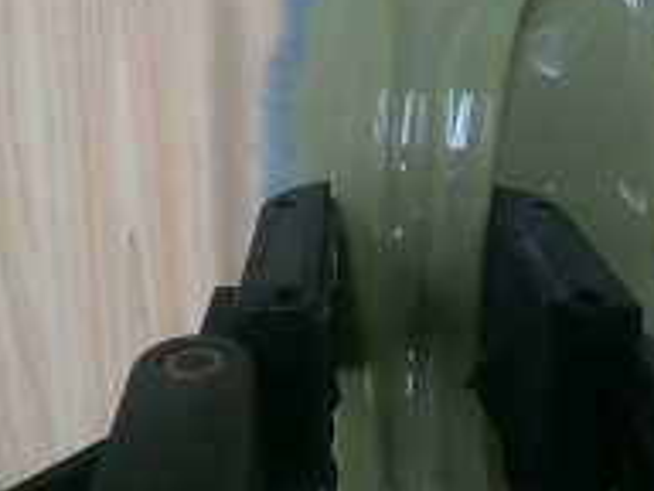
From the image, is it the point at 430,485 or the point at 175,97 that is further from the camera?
the point at 175,97

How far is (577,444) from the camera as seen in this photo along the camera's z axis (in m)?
0.079

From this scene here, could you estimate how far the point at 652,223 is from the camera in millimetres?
131

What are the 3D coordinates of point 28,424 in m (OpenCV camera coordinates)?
(-0.109, 0.065, 0.273)

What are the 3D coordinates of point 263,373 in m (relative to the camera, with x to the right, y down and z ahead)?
(-0.007, 0.013, 0.078)

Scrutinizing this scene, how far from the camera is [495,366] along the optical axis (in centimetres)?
9.4

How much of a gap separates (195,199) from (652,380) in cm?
16.3

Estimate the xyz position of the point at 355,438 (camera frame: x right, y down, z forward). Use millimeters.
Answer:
(4, 26, 101)

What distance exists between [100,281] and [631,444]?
200 millimetres

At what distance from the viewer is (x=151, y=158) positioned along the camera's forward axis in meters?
0.224

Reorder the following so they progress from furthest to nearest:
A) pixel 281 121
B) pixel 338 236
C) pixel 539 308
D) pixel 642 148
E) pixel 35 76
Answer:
pixel 35 76 > pixel 281 121 > pixel 642 148 > pixel 338 236 > pixel 539 308

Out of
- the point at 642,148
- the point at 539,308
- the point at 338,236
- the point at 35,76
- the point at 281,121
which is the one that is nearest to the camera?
the point at 539,308

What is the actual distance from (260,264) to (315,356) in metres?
0.014

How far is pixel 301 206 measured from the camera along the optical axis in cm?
9.9

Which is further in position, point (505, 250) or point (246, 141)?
point (246, 141)

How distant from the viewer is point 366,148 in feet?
0.321

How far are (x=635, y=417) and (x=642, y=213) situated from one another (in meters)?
0.067

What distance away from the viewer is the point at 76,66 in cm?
23.6

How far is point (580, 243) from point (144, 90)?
0.165 meters

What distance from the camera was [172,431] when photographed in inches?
2.52

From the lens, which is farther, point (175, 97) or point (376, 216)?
point (175, 97)

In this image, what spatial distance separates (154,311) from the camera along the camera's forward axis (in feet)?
0.760
